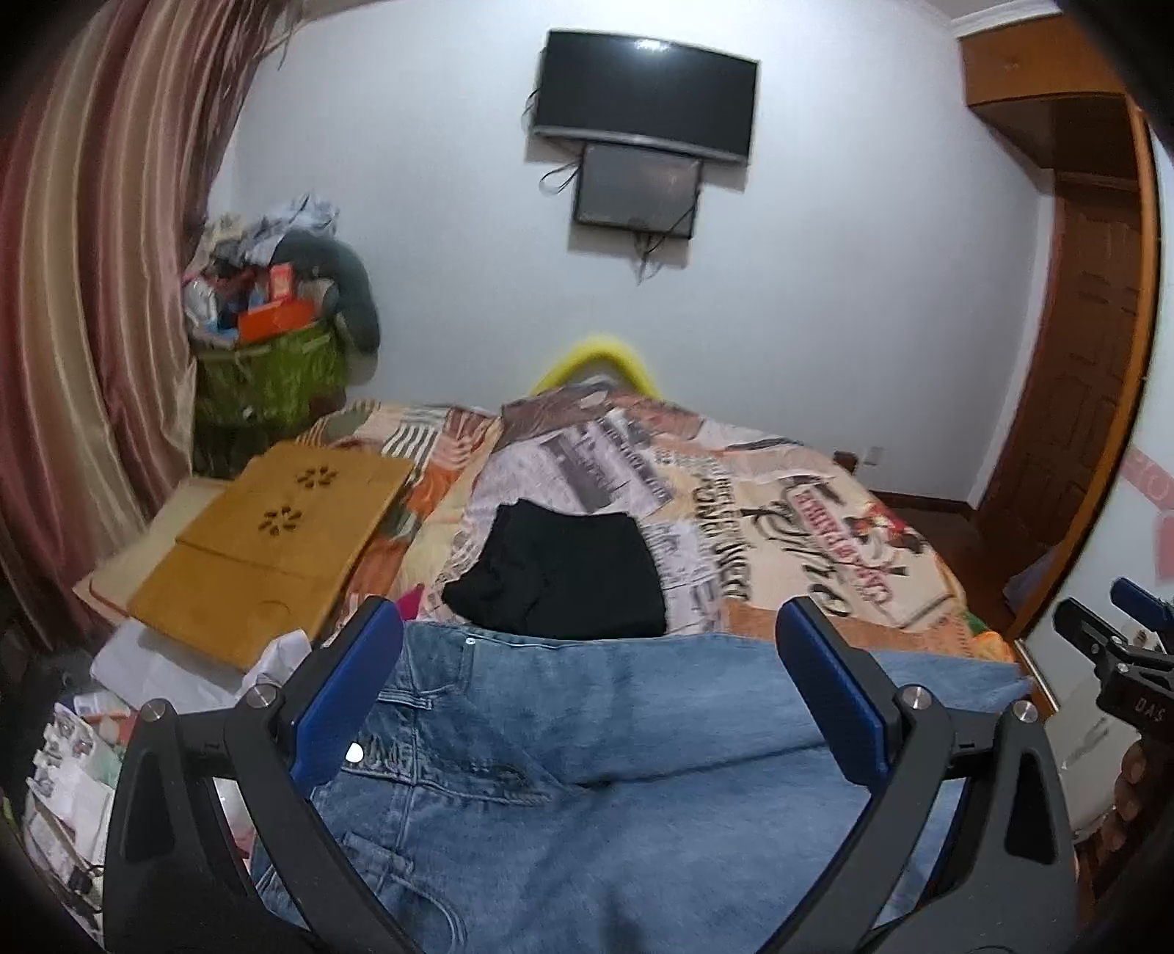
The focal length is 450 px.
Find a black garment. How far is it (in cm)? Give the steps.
Location: (552, 574)
Edge pixels: (477, 561), (660, 586)
Size in the image = sqrt((660 - 477)^2 + (586 - 561)^2) = 185 px
Actual size: about 21.8 cm
Depth = focal length * actual size / size in the image = 450 * 21.8 / 185 = 53.0 cm
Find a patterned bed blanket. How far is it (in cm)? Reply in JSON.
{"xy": [748, 521], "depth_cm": 66.7}
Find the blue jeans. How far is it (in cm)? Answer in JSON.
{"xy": [536, 796], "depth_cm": 26.5}
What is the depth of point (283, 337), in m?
1.098
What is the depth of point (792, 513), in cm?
67.8
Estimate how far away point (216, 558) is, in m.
0.471
